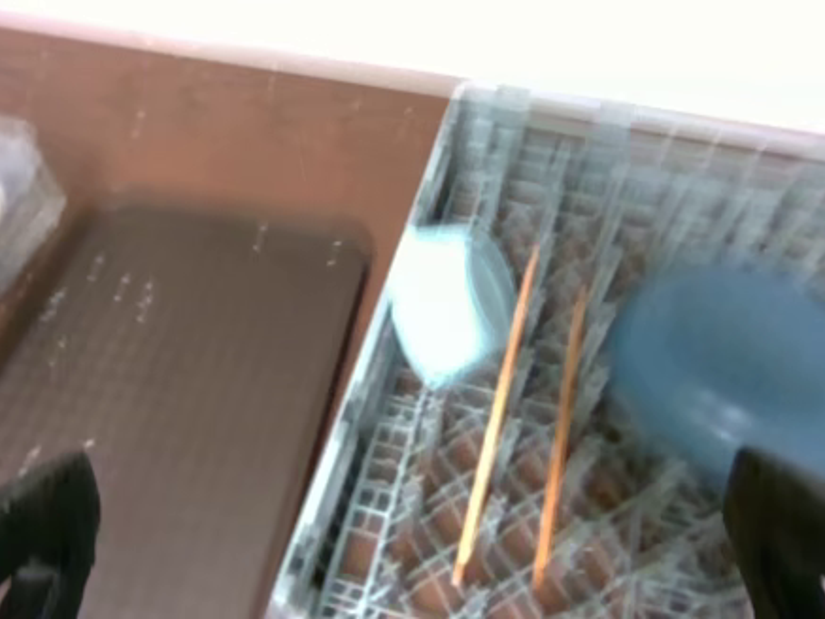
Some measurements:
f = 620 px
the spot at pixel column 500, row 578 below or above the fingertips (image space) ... below
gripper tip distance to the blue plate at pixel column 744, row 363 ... 38 centimeters
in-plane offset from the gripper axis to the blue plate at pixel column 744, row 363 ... right 22 centimeters and down 15 centimeters
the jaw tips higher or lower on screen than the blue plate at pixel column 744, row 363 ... lower
